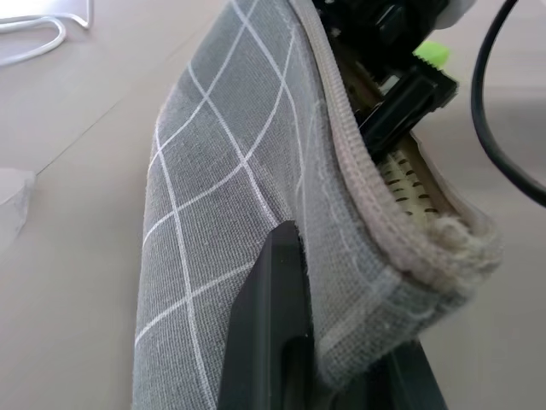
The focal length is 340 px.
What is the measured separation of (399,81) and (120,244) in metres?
0.137

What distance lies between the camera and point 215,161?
0.461 ft

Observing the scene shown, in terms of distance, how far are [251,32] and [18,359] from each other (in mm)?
158

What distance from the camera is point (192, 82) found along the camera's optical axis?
0.553 ft

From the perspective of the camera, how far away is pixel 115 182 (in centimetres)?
18.9

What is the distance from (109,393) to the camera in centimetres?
11.0

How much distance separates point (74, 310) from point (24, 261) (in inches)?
1.84

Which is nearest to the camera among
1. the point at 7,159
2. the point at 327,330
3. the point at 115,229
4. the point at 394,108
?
the point at 327,330

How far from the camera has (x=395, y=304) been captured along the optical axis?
66 millimetres

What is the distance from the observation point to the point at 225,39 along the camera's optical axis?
0.516 feet

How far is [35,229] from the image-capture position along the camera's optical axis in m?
0.173

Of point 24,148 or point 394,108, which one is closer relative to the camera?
point 394,108

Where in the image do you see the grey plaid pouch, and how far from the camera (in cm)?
(230, 196), 12.5 cm

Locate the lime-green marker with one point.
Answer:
(432, 54)

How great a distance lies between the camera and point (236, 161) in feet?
0.439

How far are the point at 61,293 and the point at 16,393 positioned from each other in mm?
38

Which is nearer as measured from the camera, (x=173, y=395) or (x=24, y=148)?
(x=173, y=395)

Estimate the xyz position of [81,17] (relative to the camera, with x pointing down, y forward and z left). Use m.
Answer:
(-0.247, 0.432, 0.250)

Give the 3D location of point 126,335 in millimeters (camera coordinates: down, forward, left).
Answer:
(46, 121, 53)
